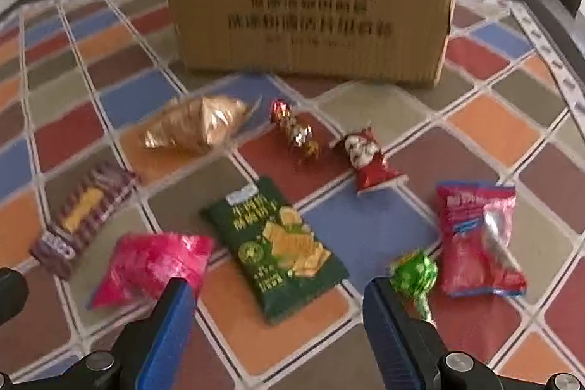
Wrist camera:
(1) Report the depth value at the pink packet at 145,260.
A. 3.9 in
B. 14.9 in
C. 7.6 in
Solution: C
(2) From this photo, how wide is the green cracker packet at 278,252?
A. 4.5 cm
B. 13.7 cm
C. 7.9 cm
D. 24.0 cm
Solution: A
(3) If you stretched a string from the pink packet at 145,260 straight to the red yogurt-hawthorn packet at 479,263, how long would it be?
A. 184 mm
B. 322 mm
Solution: A
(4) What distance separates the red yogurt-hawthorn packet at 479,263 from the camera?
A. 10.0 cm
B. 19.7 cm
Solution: B
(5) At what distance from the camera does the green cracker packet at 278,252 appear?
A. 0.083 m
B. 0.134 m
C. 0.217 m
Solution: C
